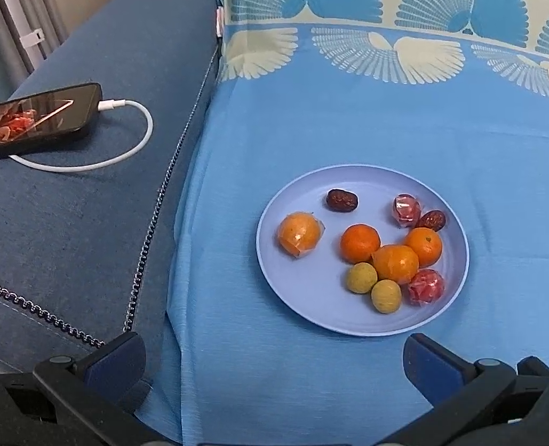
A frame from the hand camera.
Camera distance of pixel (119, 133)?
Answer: 31.3 cm
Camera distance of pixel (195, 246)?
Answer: 38.1 cm
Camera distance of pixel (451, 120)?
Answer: 50.7 cm
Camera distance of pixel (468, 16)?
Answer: 60.3 cm
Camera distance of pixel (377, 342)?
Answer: 31.4 cm
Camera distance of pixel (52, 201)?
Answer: 25.3 cm
